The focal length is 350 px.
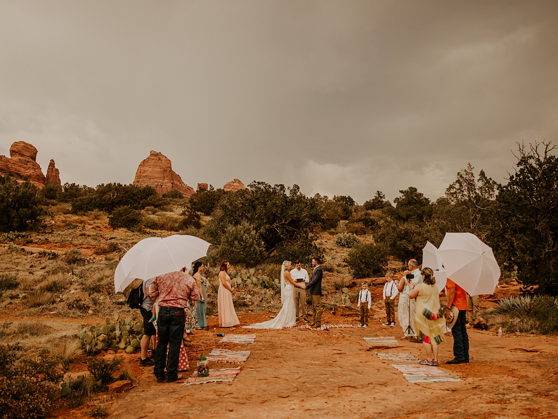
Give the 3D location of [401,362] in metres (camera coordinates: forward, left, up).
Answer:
(7.31, -2.58, -3.20)

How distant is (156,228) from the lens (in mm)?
29740

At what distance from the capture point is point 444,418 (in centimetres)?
387

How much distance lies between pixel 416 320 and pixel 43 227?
90.3 feet

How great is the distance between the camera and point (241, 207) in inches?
822

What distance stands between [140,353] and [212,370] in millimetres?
2095

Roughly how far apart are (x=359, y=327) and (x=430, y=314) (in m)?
5.50

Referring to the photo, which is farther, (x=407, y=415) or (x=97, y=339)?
(x=97, y=339)

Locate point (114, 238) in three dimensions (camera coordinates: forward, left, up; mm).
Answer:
(24778, 11311, -2017)

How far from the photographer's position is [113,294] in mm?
14543

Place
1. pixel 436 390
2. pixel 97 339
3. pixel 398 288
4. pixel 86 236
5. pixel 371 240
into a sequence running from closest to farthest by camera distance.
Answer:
pixel 436 390
pixel 97 339
pixel 398 288
pixel 86 236
pixel 371 240

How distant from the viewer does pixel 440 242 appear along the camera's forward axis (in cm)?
2098

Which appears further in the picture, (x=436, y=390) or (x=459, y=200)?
(x=459, y=200)

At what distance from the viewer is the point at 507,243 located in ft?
42.6

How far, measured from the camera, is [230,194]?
31659mm

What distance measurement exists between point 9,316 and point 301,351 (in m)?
9.89

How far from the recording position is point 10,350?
7.06 m

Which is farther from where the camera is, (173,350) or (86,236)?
(86,236)

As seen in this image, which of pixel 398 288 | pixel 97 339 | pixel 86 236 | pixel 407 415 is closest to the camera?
pixel 407 415

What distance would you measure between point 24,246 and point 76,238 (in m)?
3.34

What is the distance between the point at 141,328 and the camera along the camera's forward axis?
8.49 meters

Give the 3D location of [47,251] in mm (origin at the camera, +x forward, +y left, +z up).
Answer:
(19647, 12548, -2300)

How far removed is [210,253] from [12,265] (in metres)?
9.11
